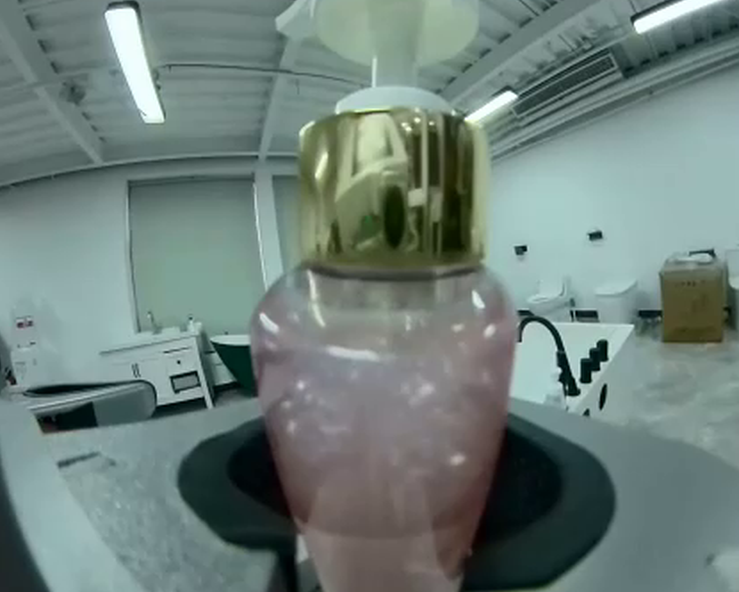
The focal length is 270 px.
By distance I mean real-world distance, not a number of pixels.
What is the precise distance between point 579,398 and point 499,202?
3.866m

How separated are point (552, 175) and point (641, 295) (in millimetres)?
1951

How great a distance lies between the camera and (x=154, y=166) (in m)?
2.497

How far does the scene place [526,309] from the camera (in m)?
3.830

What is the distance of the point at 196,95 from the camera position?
1.853 metres

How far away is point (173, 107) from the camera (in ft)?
6.284

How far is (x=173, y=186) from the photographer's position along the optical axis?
2.804 metres

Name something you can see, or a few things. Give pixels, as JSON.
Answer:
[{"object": "bottle", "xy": [383, 389]}]

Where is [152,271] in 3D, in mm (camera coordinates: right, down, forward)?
(-2588, -210, 2769)

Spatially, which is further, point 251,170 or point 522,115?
point 251,170

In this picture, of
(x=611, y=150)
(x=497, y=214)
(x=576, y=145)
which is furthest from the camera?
(x=497, y=214)

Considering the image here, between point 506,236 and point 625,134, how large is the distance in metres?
2.247

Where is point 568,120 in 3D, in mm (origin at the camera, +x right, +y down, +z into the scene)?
(2534, -2186, 2433)

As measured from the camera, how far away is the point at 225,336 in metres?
2.910

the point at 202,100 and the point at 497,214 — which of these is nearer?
the point at 202,100

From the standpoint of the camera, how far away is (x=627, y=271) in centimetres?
239.4

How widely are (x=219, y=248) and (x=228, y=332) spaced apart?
1025 mm

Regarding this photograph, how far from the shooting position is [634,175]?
203.4 cm
